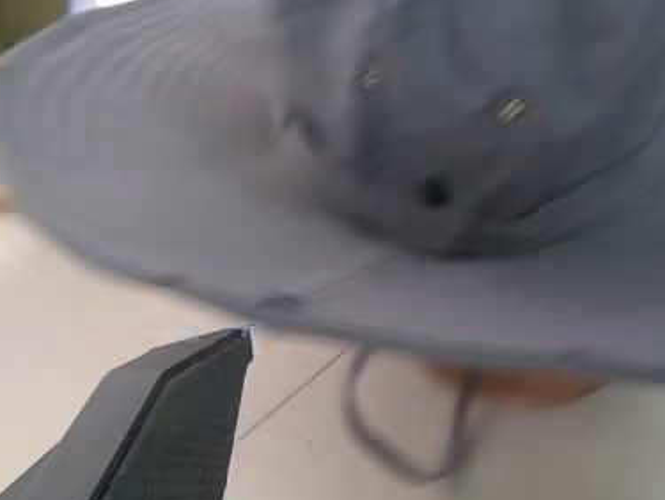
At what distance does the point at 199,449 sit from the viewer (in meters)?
0.083

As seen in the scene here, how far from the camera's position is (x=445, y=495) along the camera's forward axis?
33.8cm

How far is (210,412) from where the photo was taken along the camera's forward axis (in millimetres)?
88

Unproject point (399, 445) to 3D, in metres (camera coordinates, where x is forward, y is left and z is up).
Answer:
(0.362, -0.035, -0.103)

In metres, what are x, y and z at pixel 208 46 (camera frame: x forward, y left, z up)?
(0.263, 0.043, 0.072)

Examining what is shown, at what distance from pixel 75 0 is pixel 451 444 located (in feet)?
1.200

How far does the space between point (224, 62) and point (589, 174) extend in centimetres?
13.4

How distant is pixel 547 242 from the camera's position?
21.3cm

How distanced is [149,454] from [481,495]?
0.297 m

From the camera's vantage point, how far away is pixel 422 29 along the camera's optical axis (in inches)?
7.42

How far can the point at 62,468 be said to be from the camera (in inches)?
2.66

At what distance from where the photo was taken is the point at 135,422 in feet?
0.236

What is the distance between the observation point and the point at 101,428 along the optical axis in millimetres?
72

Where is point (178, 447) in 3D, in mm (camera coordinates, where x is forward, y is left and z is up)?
(78, 17, -22)

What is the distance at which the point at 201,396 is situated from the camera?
0.279 ft
